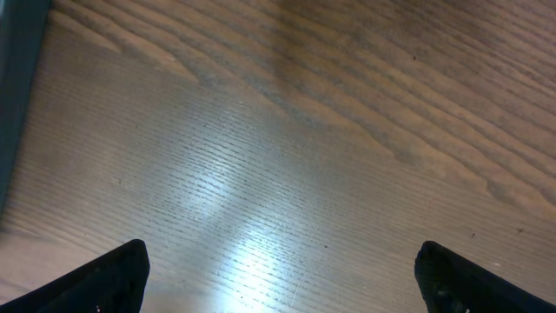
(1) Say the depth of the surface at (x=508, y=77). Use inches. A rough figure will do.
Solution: 8
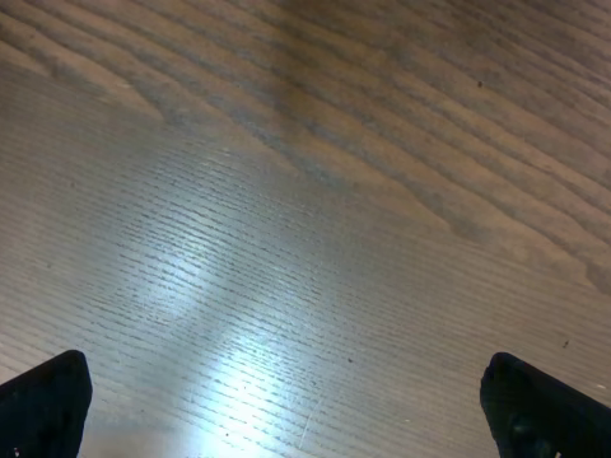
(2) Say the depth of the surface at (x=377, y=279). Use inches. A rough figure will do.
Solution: 9
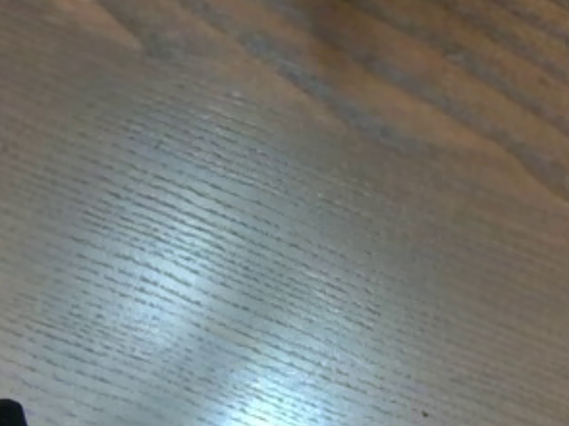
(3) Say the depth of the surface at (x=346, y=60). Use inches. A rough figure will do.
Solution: 8
